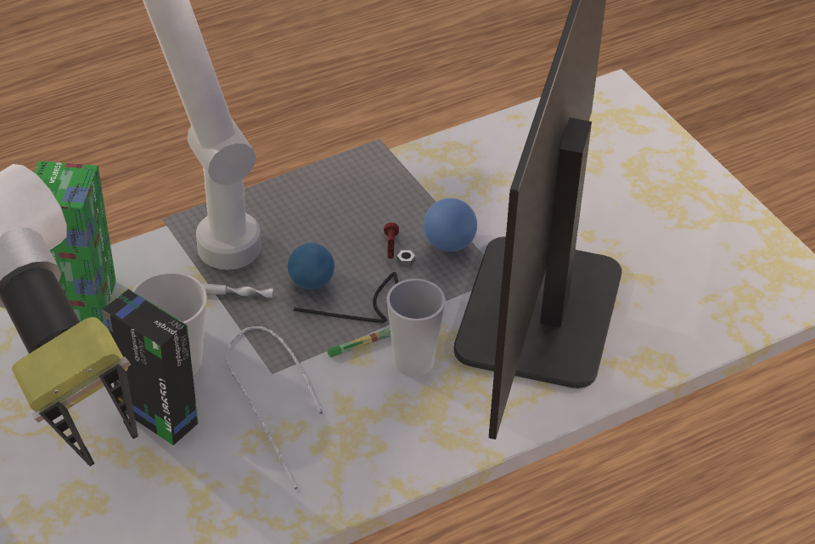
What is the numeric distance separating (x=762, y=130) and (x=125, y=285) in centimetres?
173.3

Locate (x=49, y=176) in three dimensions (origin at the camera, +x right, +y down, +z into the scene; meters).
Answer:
(-0.402, -0.107, 1.796)

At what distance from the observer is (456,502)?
101.69 inches

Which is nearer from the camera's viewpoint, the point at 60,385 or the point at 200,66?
the point at 60,385

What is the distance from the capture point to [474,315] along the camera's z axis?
1.900 metres

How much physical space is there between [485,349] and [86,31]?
6.189ft

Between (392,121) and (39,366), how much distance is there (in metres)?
1.939

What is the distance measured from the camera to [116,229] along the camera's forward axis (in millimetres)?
3021

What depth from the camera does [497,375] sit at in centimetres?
159.4

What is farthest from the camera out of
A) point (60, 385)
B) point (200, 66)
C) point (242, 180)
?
point (242, 180)

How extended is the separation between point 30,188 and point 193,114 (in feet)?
1.189

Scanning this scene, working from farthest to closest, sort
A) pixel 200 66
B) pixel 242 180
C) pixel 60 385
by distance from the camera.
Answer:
1. pixel 242 180
2. pixel 200 66
3. pixel 60 385

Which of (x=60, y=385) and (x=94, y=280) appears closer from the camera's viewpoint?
(x=60, y=385)

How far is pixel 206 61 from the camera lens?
1.755 m

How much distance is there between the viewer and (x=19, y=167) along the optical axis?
148.2 centimetres

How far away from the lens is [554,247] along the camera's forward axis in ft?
5.919

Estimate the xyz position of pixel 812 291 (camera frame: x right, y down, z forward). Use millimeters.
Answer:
(495, 23, 1955)

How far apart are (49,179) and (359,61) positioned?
1676 mm

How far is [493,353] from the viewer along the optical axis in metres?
1.858

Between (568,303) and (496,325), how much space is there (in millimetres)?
96

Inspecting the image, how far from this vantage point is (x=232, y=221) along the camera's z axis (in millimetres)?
1923

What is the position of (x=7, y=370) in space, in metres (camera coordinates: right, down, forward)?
(-0.460, 0.113, 1.838)
